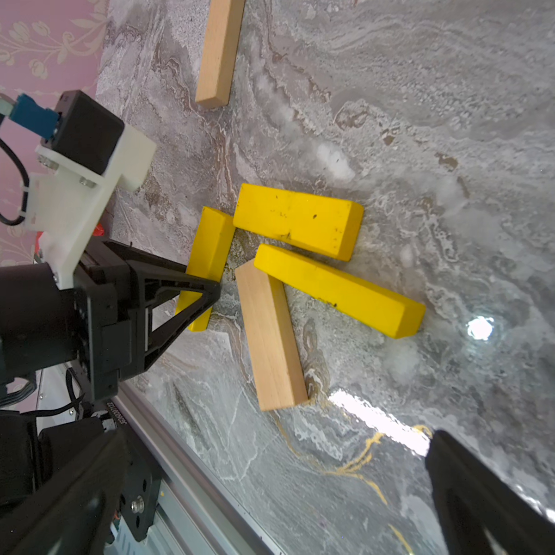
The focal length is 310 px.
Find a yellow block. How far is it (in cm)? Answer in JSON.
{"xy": [378, 307], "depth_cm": 13.5}
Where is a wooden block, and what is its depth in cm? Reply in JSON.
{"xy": [276, 366], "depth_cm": 19.0}
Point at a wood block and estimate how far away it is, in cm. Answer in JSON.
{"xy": [212, 56], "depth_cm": 25.6}
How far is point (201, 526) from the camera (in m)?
0.247
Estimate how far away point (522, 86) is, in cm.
13.1
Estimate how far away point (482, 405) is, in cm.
13.3
